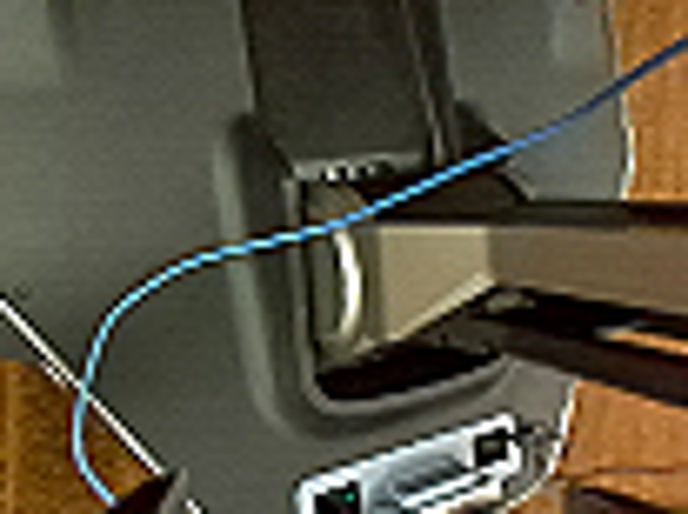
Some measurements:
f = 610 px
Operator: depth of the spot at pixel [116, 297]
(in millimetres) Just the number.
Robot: 372
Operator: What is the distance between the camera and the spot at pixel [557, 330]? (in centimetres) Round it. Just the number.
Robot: 30
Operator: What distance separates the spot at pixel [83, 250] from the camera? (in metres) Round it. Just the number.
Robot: 0.36
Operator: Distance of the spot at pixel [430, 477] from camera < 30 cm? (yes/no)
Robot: No
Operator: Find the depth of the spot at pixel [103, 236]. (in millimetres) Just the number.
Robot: 371
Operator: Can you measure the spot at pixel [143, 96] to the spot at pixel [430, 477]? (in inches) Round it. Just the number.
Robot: 14
